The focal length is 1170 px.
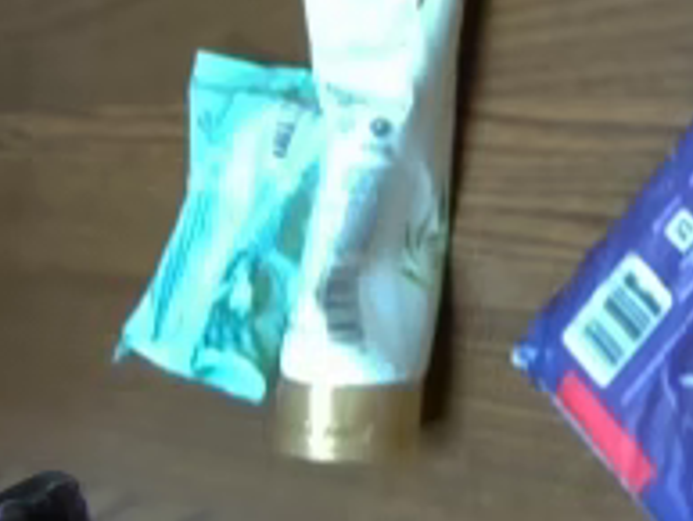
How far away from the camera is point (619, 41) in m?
0.376

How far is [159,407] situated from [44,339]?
8.4 cm

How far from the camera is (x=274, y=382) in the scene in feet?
1.438

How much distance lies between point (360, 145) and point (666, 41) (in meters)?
0.107

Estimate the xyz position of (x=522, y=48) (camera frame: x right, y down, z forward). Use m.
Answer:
(0.061, -0.074, 0.404)

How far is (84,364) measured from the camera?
0.569 meters

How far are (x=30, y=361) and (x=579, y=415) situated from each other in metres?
0.341

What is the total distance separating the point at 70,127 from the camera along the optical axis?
579 millimetres

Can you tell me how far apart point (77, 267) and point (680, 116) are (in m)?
0.309

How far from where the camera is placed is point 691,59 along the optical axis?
1.172ft

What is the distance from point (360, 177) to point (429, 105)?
0.107 ft

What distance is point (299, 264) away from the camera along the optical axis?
41.1 centimetres

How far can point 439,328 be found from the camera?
0.430 m

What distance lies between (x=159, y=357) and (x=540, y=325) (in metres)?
0.174

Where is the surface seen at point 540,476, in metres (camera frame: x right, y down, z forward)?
(0.066, 0.073, 0.401)

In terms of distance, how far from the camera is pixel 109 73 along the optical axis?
560mm

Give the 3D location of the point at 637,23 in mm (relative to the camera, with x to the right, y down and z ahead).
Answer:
(94, -78, 371)

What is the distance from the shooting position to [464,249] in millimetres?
422
